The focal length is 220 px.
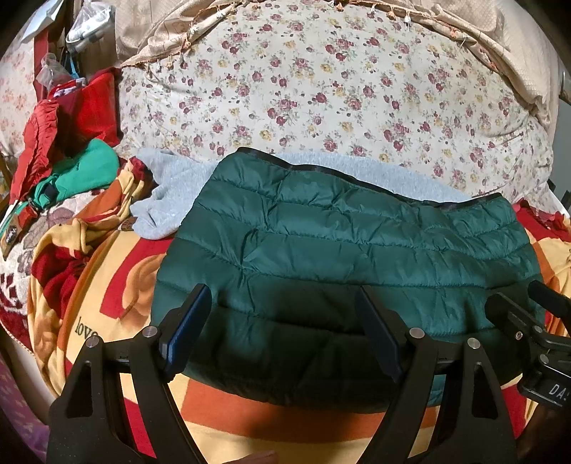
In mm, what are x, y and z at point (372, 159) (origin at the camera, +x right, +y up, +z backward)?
(188, 157, -415)

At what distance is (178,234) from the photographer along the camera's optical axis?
0.174m

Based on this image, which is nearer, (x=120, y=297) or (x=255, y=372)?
(x=255, y=372)

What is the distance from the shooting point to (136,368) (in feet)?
0.162

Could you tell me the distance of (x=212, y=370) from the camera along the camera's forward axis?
0.117m

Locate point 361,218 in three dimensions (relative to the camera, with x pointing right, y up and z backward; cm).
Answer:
(7.4, 1.5, -19.8)

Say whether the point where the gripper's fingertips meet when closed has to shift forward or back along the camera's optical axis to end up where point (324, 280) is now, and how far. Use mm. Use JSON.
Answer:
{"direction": "forward", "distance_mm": 25}

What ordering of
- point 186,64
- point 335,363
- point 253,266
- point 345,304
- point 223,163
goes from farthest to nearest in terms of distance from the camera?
point 186,64 > point 223,163 > point 253,266 > point 345,304 > point 335,363

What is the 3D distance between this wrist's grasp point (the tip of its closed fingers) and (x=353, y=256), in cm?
6.8

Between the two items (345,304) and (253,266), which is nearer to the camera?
(345,304)

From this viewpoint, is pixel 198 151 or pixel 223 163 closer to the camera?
pixel 223 163

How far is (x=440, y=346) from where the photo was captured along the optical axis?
61 mm

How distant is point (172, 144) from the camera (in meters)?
0.472

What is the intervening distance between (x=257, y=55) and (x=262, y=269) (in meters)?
0.509

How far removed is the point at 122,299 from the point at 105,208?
0.235 meters

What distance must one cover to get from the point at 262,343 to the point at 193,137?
498 mm

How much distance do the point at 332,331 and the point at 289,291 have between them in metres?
0.040

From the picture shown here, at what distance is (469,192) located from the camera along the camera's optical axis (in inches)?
15.27

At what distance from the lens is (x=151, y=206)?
0.374 metres

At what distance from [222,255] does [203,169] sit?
0.305m

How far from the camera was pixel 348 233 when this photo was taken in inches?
7.27

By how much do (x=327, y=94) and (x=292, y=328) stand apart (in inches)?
18.29

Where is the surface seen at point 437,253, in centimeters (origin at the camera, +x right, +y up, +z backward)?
(14.1, -1.7, -16.4)

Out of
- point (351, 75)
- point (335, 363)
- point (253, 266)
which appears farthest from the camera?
point (351, 75)

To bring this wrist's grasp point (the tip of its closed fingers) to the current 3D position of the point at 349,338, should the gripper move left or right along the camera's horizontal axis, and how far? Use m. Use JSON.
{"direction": "right", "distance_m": 0.042}

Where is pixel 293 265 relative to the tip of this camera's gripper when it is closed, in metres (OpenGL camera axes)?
(0.008, 0.011, -0.035)

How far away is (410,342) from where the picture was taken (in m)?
0.065
